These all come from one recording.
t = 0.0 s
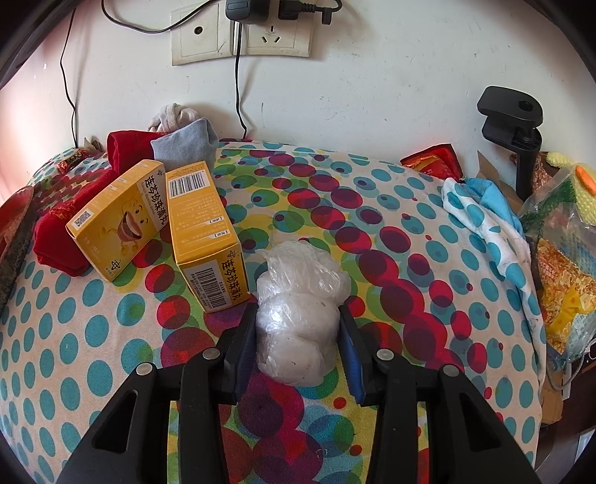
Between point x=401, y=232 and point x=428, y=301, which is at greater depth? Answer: Point x=401, y=232, it's more distant.
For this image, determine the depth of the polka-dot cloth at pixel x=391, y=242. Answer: Close to 17.3 cm.
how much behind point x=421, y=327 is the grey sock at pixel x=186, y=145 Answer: It's 2.1 cm farther away.
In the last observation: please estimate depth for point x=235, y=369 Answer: It's roughly 7.1 cm from the lens.
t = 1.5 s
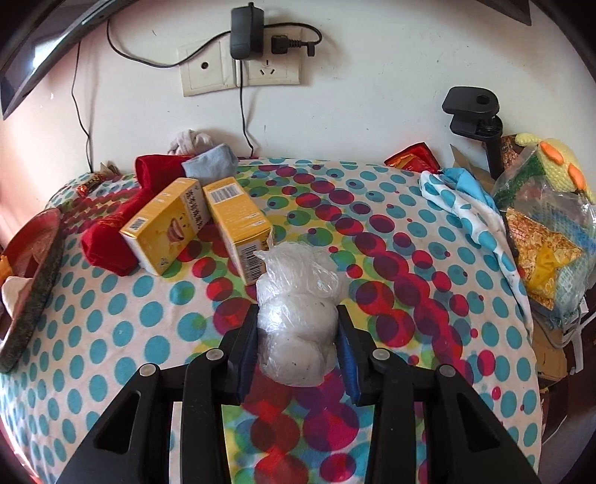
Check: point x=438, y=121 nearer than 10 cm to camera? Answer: no
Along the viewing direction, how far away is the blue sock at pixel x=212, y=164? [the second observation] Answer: Roughly 20.8 cm.
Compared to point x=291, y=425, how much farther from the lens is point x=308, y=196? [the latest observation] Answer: By about 14.9 cm.
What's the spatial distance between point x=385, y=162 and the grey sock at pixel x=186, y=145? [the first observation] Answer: Just about 22.5 cm.
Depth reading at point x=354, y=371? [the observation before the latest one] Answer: I'd say 7.4 cm.
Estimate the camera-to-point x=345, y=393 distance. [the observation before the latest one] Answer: It's 10.2 cm away.
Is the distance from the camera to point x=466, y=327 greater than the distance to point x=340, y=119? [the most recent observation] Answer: no
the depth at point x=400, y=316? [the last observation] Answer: Its depth is about 15.9 cm.
